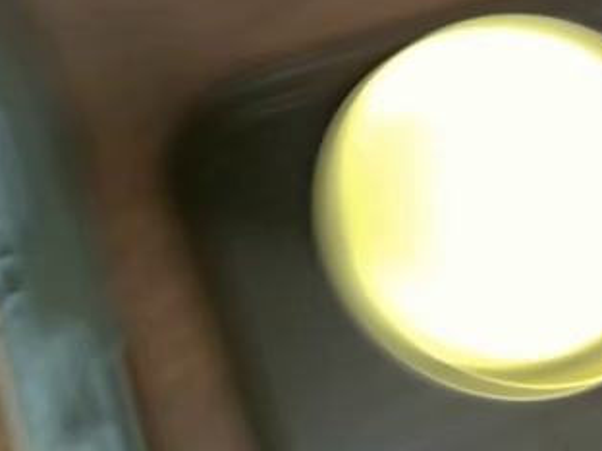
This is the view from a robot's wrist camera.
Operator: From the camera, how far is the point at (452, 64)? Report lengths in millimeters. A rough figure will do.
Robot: 330
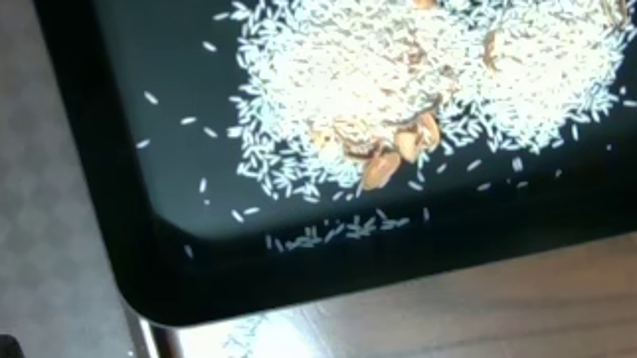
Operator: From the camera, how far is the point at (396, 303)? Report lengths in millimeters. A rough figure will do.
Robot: 309
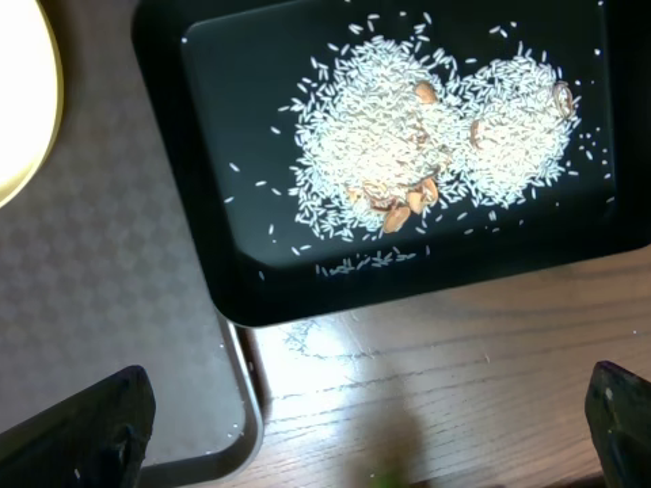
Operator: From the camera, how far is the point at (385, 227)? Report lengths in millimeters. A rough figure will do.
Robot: 282
